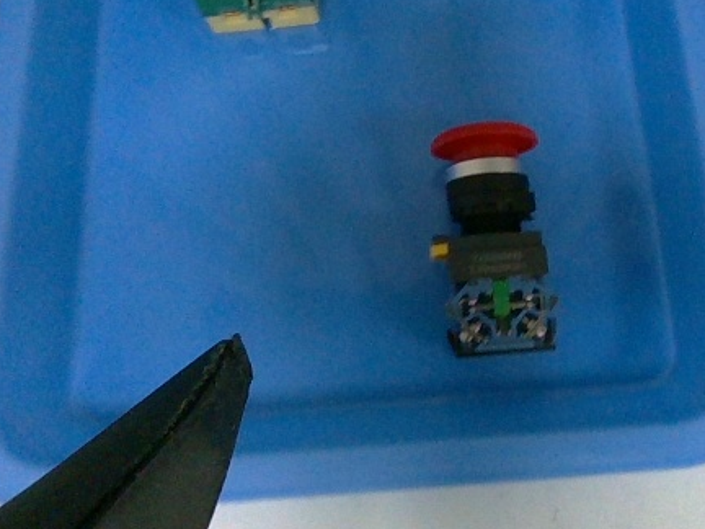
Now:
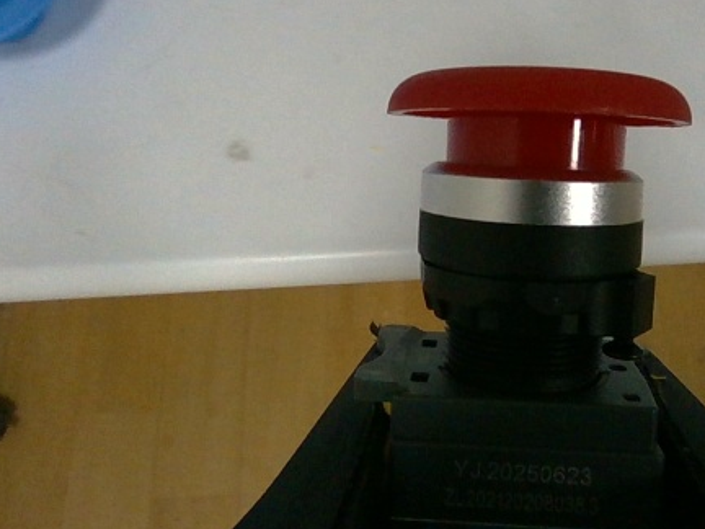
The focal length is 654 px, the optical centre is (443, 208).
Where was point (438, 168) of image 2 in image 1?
moved
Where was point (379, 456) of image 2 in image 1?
on the gripper
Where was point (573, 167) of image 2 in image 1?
moved
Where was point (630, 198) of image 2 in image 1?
moved
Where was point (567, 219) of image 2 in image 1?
moved
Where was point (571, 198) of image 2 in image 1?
moved
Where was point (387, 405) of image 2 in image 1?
on the gripper
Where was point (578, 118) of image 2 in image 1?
moved
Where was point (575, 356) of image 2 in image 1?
on the gripper
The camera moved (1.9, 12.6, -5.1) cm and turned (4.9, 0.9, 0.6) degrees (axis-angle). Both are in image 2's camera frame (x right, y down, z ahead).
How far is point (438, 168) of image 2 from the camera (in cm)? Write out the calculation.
Match in image 1: it moved, so can't triangulate
Estimated depth ≈ 8.3 cm
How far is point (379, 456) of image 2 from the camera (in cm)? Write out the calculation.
Match in image 1: it moves with the camera, so can't triangulate
Estimated depth ≈ 7.6 cm
